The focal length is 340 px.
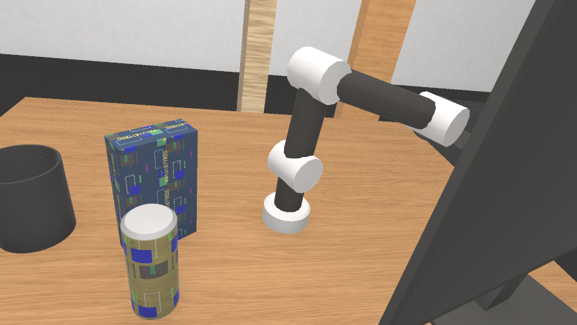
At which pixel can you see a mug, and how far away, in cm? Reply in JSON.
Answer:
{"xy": [33, 200], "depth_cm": 40.6}

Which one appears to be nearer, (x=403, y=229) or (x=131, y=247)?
(x=131, y=247)

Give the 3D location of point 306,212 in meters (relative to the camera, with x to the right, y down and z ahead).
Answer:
(0.029, 0.080, 0.539)

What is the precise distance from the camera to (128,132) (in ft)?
1.289

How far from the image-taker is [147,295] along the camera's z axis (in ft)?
1.178

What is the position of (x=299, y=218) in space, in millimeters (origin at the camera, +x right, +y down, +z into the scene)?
(18, 88, 527)

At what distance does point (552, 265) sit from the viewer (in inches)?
22.52

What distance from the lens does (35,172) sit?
47.1 cm

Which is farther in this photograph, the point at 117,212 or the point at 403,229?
the point at 403,229

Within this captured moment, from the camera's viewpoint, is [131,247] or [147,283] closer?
[131,247]

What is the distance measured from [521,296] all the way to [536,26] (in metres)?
0.475

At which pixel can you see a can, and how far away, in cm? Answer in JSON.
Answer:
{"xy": [151, 260], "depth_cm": 33.3}

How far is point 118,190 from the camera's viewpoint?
0.403m

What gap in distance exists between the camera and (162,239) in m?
0.327

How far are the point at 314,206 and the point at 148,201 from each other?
0.295 metres

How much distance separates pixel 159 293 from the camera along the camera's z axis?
1.190ft

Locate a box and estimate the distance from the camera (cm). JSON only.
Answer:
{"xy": [155, 170], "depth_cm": 40.7}

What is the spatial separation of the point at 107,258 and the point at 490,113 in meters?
0.467

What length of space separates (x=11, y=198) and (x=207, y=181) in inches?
11.42

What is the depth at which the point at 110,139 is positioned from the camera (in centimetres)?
37.4
